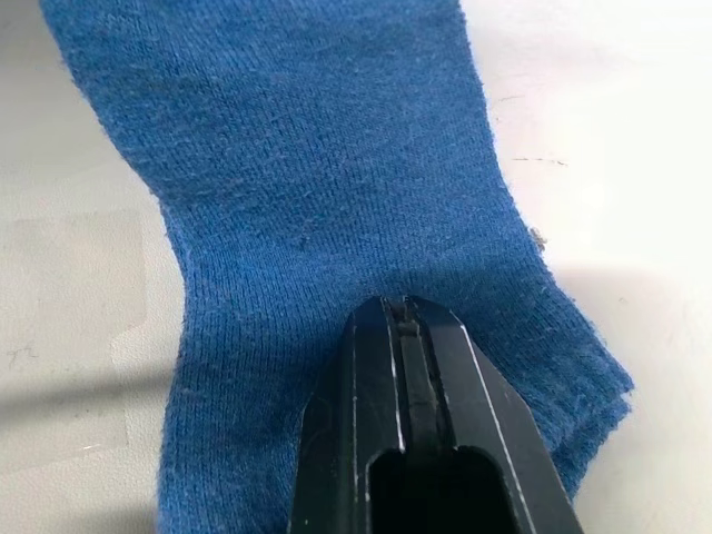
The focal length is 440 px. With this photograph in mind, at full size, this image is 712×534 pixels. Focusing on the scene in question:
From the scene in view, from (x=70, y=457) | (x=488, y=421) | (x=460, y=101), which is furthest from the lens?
(x=460, y=101)

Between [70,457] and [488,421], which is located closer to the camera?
[488,421]

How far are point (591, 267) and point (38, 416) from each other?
133 millimetres

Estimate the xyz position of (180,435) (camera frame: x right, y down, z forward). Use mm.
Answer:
(-31, 31, 79)

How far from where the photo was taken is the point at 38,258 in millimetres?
99

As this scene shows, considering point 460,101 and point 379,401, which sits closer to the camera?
point 379,401

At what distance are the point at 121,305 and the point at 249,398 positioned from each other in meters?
0.04

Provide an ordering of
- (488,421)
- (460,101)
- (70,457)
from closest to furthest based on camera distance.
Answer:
(488,421), (70,457), (460,101)

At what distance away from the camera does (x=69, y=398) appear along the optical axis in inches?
3.43

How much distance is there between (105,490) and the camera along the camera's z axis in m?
0.08

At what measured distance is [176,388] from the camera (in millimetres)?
82

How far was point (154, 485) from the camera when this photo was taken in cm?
7.8

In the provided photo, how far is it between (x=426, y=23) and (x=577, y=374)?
88mm

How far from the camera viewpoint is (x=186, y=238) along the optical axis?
89 millimetres

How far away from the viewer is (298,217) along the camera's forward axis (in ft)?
0.30

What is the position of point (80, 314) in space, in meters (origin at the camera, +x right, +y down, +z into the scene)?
(-0.059, 0.010, 0.095)

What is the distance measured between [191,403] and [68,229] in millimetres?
55

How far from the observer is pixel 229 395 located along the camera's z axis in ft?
0.27

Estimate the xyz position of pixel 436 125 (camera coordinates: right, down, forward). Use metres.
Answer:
(0.020, -0.033, 0.103)

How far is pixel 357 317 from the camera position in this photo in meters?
0.08

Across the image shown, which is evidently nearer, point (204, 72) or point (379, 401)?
point (379, 401)

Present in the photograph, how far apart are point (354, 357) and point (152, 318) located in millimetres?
49

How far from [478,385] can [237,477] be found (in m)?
0.05
